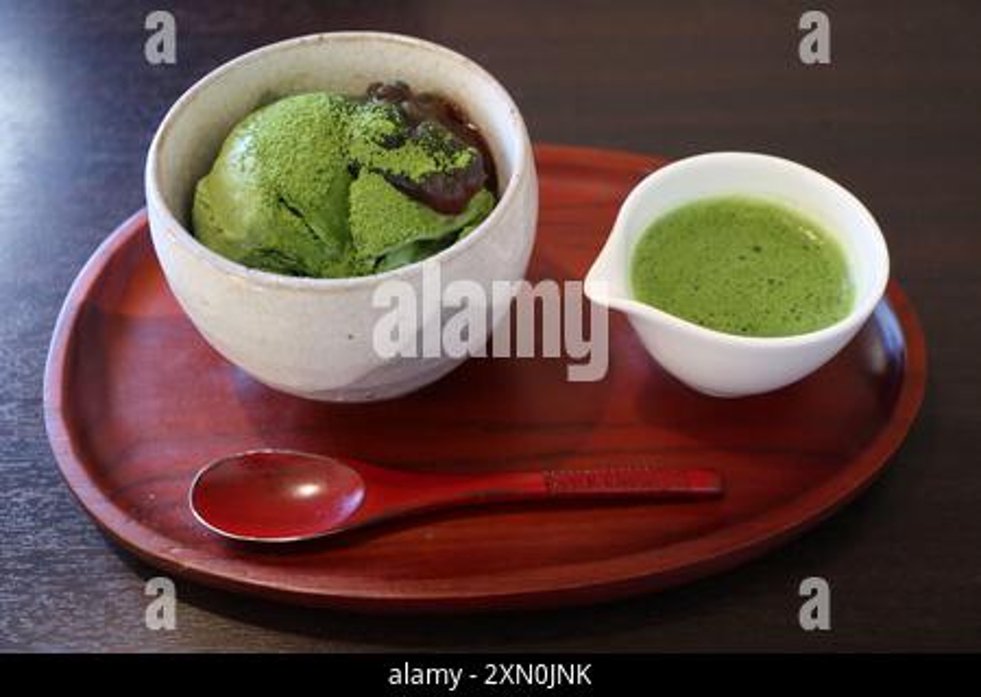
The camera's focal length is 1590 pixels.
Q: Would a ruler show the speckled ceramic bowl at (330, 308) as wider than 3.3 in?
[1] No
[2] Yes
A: 2
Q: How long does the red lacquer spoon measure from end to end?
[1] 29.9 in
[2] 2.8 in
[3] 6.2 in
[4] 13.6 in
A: 3
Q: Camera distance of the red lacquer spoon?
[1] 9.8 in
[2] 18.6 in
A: 2
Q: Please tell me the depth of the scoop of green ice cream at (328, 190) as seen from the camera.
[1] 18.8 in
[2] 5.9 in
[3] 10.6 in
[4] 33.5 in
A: 1
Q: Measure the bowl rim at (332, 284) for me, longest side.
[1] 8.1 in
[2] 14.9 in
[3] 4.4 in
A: 3
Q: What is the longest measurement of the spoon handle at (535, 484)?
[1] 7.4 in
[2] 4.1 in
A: 2
